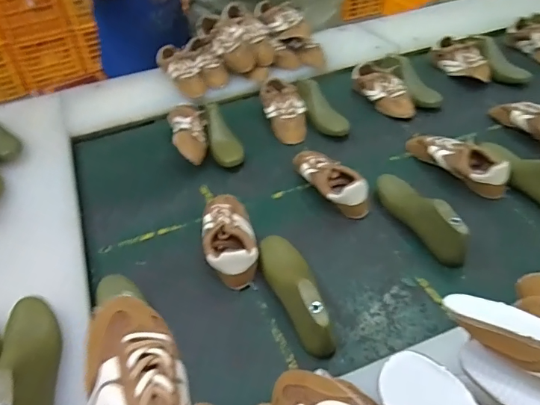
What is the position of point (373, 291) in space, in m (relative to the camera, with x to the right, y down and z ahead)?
(0.174, 0.151, 0.733)

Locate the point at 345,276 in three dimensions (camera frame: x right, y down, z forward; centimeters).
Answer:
(13.1, 12.9, 75.5)

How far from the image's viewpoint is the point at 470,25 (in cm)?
154.3

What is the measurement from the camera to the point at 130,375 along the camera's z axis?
0.31 m

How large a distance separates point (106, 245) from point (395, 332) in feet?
1.80

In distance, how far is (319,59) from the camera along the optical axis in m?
1.29

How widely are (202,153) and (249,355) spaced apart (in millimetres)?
491

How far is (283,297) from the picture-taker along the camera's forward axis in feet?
2.35

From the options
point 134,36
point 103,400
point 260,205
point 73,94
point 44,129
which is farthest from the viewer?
point 134,36

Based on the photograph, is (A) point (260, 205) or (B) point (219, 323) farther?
(A) point (260, 205)

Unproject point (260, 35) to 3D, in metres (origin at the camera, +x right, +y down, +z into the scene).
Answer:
(-0.030, -0.491, 1.252)

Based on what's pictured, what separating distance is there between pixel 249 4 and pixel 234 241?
3.054 ft

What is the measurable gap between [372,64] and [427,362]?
94.8cm

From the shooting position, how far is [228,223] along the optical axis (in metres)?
0.79

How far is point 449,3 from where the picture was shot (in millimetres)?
1698

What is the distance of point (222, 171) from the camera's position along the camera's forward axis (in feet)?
3.27

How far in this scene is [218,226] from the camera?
0.78 meters

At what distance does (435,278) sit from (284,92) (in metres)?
0.61

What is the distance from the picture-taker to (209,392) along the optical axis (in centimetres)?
62.6

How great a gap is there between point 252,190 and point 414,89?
20.31 inches

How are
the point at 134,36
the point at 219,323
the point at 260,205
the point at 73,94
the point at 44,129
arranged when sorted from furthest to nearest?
1. the point at 134,36
2. the point at 73,94
3. the point at 44,129
4. the point at 260,205
5. the point at 219,323

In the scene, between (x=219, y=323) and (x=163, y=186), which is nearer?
(x=219, y=323)

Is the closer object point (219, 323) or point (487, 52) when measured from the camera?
point (219, 323)
